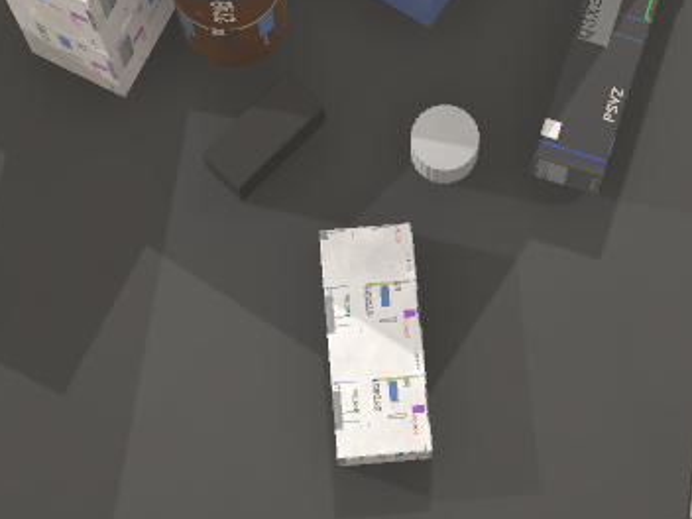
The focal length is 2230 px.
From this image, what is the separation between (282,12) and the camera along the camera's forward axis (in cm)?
131.8

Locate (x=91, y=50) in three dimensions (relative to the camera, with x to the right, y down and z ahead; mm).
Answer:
(-146, -120, 1275)

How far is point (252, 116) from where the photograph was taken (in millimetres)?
1309

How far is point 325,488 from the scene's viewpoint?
1.29 m

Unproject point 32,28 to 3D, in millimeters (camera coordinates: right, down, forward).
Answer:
(-183, -135, 1296)

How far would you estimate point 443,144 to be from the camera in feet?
4.28

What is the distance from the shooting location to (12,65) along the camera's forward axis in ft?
4.44

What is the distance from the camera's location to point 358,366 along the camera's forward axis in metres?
1.28

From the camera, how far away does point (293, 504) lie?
128.6 cm

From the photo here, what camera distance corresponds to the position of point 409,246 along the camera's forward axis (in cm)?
129.1

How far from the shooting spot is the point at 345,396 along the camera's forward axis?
1.27 metres

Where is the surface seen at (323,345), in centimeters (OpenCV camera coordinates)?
(-1.3, 5.0, 130.8)
